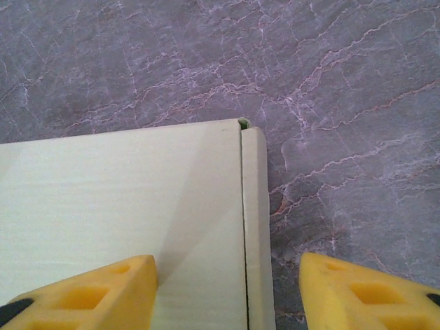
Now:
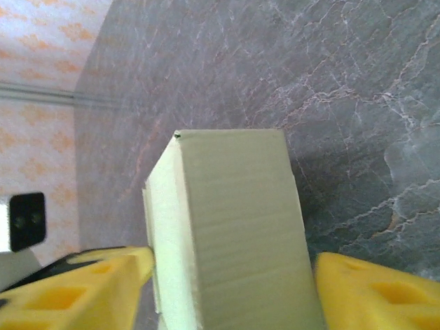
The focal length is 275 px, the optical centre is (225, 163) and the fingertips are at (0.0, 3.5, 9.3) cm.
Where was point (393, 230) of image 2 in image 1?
[281, 212]
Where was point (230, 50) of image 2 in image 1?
[124, 11]
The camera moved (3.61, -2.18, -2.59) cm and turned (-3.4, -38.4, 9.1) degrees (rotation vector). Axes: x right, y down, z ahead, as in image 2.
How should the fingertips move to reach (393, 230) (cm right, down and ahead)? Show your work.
Same point in image 1: (281, 212)
Lens distortion: small
Without the rotation = (281, 212) rotated by (3.4, 38.4, -9.1) degrees = (560, 181)
Disparity in x = 560 - 393 = 167 px
Pixels from centre = 560 - 225 = 335 px
Depth = (focal length * move right - pixels from centre * move ahead) / disparity = (275 * 3.61 - 335 * (-2.59)) / 167 = (992.75 - (-867.65)) / 167 = 1860.4 / 167 = 11.1 cm
Right of the camera = (x - centre x) * depth / focal length = (393 - 225) * 11.1 / 275 = 6.8 cm
Down from the camera = (y - centre y) * depth / focal length = (230 - 163) * 11.1 / 275 = 2.7 cm
From the fingertips = (right, down, depth) - fingertips = (6.8, 2.7, 11.1) - (0.0, 3.5, 9.3) = (6.8, -0.8, 1.8) cm
Would the fingertips close on that exact spot? no
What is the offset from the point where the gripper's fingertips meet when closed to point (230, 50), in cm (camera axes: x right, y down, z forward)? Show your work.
Same point in image 1: (124, 11)
Lens distortion: small
Without the rotation = (124, 11) rotated by (3.4, 38.4, -9.1) degrees = (290, -2)
Disparity in x = 290 - 230 = 60 px
Pixels from centre = 290 - 225 = 65 px
Depth = (focal length * move right - pixels from centre * move ahead) / disparity = (275 * 3.61 - 65 * (-2.59)) / 60 = (992.75 - (-168.35)) / 60 = 1161.1 / 60 = 19.4 cm
Right of the camera = (x - centre x) * depth / focal length = (230 - 225) * 19.4 / 275 = 0.4 cm
Down from the camera = (y - centre y) * depth / focal length = (50 - 163) * 19.4 / 275 = -8.0 cm
From the fingertips = (right, down, depth) - fingertips = (0.4, -8.0, 19.4) - (0.0, 3.5, 9.3) = (0.4, -11.5, 10.1) cm
Would the fingertips close on that exact spot? no
